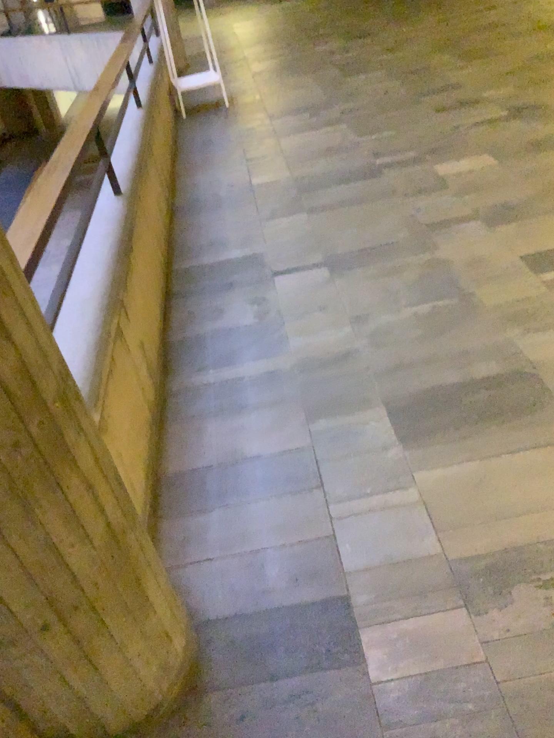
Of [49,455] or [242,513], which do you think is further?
[242,513]

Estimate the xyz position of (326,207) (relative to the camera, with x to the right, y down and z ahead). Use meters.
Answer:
(0.33, -1.01, 4.03)

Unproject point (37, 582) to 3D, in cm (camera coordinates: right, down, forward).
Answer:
(-45, 42, 115)

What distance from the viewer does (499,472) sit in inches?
79.7

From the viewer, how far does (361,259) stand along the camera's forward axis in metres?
3.38

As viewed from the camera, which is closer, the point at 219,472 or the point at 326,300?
the point at 219,472

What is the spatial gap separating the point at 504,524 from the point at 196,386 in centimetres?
140

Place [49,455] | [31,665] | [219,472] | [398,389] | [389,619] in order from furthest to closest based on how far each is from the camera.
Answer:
[398,389], [219,472], [389,619], [31,665], [49,455]

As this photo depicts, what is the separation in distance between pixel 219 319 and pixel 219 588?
5.07 ft

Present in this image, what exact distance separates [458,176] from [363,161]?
2.63 ft

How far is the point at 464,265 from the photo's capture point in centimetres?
314

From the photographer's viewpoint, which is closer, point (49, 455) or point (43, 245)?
point (49, 455)

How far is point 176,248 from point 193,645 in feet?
8.62

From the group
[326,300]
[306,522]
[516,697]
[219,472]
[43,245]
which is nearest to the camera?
[516,697]

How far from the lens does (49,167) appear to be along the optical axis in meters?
2.36

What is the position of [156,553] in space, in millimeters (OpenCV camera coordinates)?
(-387, 622, 1979)

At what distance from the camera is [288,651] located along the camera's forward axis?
1.65 m

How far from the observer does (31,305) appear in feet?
3.51

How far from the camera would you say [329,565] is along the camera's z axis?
1.86 metres

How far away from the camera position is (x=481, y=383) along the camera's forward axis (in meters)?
2.38

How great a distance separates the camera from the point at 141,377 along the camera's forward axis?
7.09 ft

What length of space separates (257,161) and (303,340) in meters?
2.63

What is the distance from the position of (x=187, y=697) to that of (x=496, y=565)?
3.04 feet
